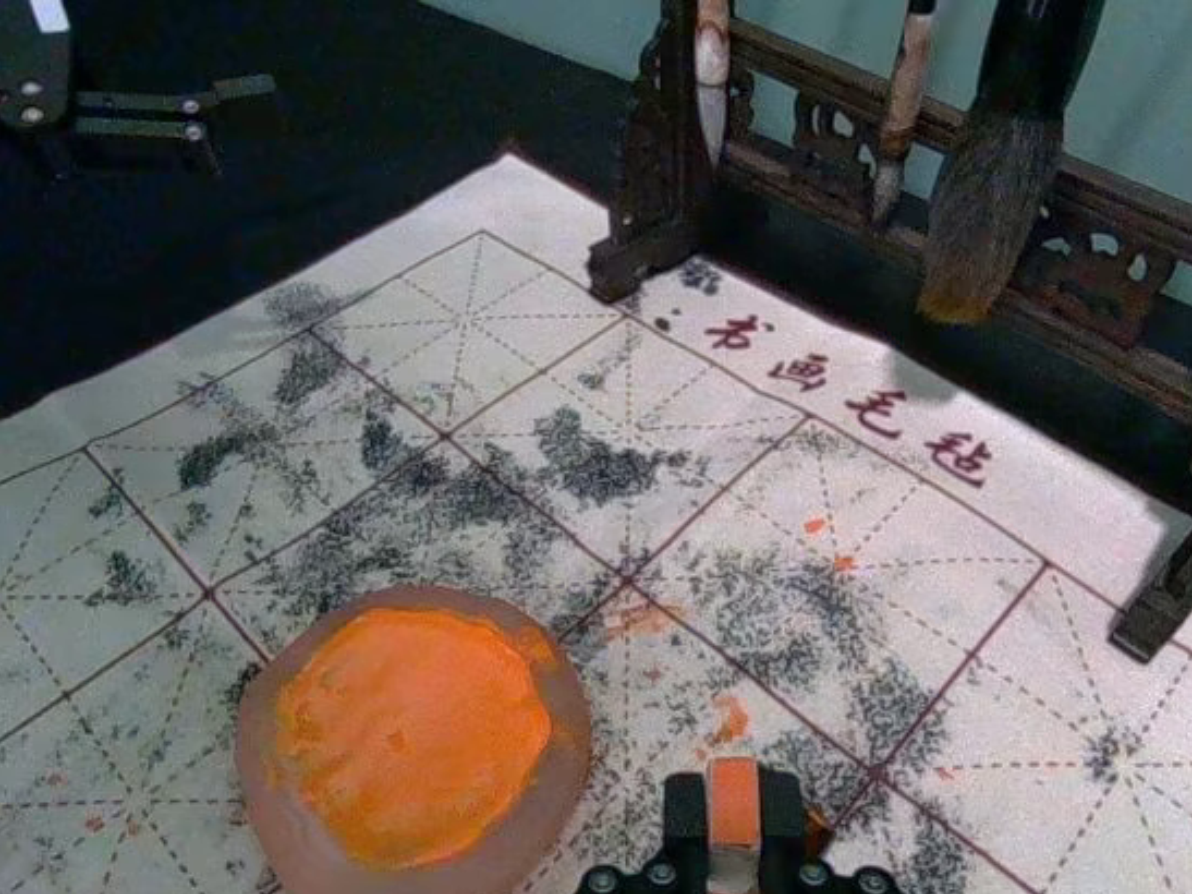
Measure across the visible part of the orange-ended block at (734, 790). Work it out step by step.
Physical size ≈ 1.5 cm
Endpoints: (734, 757), (734, 847)
Size in the image = 847 - 757 = 90 px
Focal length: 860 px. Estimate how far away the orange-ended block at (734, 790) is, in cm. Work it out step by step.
Distance = focal length × physical size / size in the image = 860 × 1.5 / 90 = 14.3 cm
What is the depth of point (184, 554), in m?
0.295
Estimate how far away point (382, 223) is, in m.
0.419
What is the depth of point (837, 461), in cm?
31.2
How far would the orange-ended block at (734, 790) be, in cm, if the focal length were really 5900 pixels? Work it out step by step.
Distance = focal length × physical size / size in the image = 5900 × 1.5 / 90 = 98.3 cm
